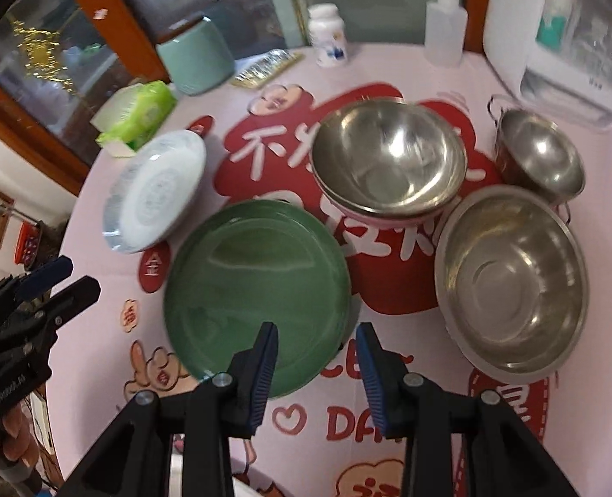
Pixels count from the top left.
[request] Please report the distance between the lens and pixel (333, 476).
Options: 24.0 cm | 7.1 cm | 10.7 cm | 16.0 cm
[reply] 16.0 cm
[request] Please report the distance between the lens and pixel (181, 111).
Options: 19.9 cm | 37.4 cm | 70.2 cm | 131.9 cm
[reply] 37.4 cm
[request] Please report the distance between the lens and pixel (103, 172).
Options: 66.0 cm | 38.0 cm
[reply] 38.0 cm
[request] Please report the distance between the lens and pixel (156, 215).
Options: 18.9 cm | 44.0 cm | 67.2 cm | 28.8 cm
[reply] 28.8 cm
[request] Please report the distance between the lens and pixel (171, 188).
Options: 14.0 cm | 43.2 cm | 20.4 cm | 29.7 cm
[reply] 29.7 cm
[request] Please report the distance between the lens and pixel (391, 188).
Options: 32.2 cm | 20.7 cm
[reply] 20.7 cm
